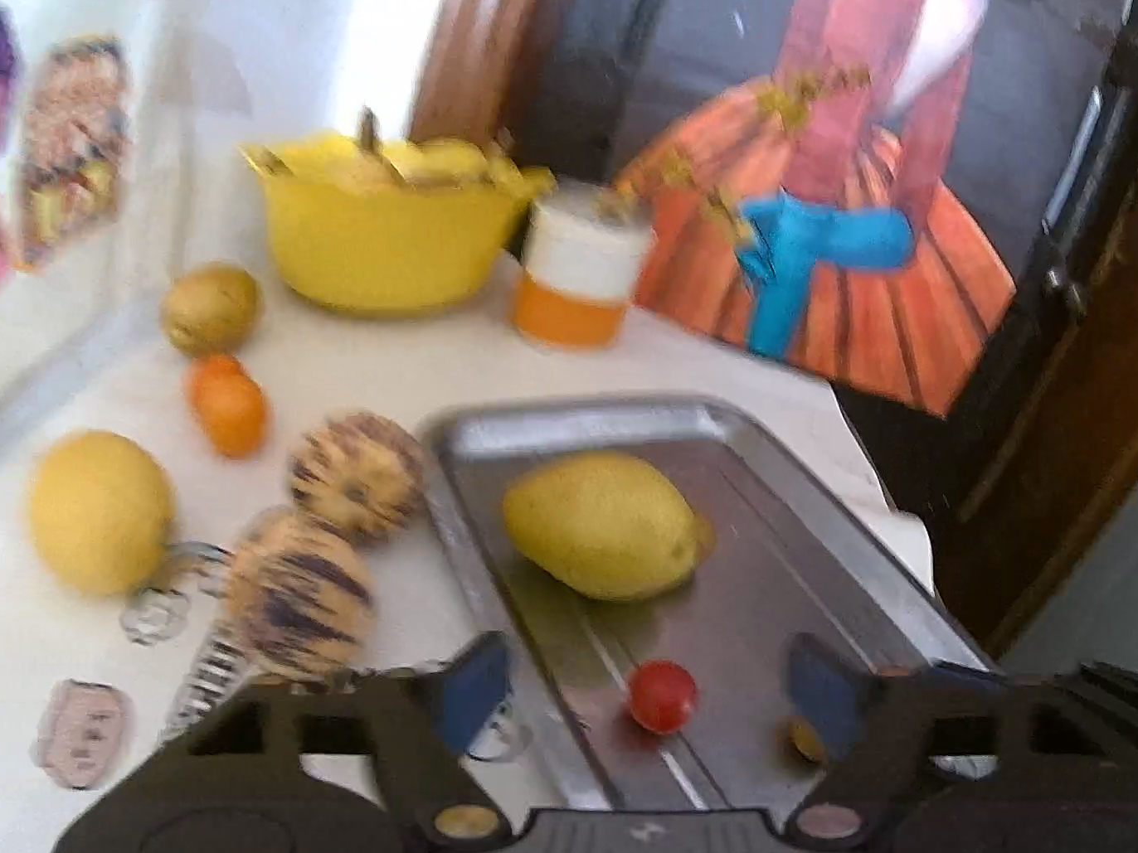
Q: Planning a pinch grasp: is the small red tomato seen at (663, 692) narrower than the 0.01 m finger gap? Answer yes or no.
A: No
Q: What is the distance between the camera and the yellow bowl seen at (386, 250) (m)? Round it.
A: 0.31 m
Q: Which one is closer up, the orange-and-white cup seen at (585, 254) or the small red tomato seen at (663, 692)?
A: The small red tomato
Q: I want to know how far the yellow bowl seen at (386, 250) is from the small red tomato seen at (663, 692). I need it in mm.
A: 286 mm
